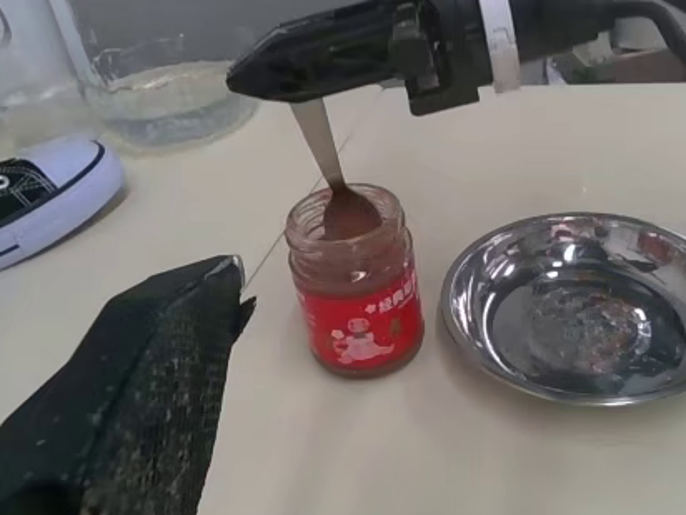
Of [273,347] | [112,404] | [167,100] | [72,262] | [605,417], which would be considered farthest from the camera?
[167,100]

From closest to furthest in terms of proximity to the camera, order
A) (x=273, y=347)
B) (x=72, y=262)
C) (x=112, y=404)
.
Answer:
1. (x=112, y=404)
2. (x=273, y=347)
3. (x=72, y=262)

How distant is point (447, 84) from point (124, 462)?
204 mm

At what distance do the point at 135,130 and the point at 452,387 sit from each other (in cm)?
38.1

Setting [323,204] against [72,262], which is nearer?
[323,204]

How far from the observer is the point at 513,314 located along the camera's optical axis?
1.081ft

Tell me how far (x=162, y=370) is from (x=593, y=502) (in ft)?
0.747

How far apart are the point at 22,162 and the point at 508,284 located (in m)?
0.336

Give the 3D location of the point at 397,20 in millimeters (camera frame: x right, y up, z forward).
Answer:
(18, 81, 219)

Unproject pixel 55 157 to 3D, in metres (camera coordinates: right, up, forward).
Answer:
(-0.198, 0.070, 0.472)

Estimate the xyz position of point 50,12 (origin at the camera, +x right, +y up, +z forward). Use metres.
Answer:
(-0.259, 0.218, 0.597)

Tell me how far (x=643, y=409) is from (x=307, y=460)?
14.8 cm

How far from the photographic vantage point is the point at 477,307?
1.089 feet

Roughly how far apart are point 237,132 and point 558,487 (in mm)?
418

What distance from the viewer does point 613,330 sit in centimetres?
30.9

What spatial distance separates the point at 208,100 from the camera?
57.1 cm

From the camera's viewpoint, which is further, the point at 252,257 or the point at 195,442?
the point at 252,257

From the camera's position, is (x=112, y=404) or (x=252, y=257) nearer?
(x=112, y=404)

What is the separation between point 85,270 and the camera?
1.430 ft

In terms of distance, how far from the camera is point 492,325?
0.325 m

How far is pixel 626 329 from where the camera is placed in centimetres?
30.8

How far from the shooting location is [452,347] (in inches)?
12.92

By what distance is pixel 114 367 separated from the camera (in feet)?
0.225
